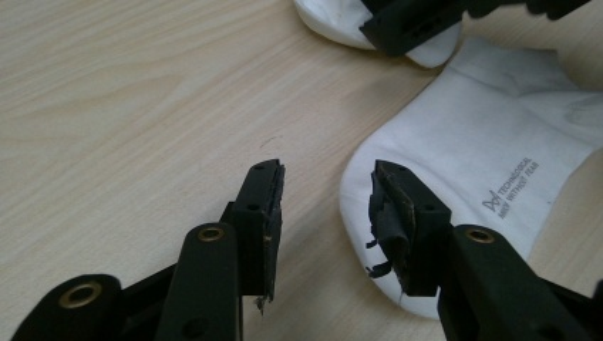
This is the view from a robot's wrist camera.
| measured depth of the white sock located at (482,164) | 15.1cm. |
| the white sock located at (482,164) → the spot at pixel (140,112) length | 16.7cm. |
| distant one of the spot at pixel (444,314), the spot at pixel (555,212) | The spot at pixel (555,212). |
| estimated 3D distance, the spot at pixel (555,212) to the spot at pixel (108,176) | 19.9cm. |
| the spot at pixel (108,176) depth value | 12.8cm. |
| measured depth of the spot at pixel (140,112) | 14.5cm. |
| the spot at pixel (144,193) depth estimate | 12.6cm. |
